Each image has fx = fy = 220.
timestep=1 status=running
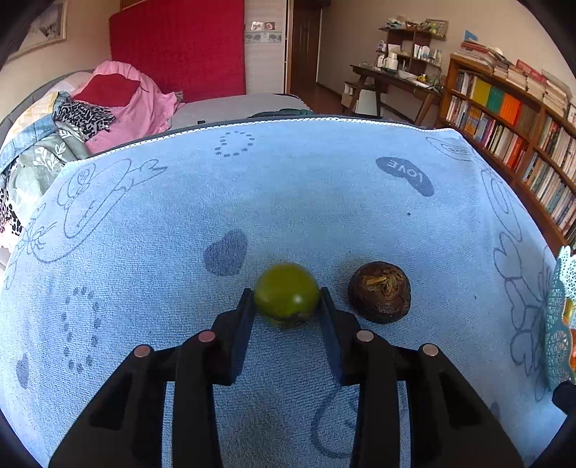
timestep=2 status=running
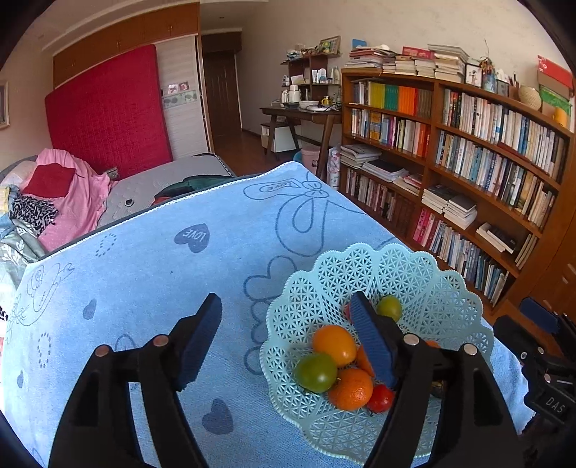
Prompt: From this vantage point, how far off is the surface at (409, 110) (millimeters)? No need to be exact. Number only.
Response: 1077

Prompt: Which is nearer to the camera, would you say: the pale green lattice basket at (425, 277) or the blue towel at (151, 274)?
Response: pale green lattice basket

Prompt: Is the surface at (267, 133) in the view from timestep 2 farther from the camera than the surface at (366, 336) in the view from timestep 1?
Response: Yep

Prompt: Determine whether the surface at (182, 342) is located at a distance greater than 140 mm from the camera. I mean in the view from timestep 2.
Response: Nope

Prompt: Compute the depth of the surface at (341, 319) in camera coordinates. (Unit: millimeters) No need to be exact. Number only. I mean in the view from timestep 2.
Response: 220

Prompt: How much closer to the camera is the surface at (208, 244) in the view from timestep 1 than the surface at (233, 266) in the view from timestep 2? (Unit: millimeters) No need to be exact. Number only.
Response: 142

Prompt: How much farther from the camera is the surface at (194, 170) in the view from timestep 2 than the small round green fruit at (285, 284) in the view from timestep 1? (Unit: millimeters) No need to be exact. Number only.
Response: 1512

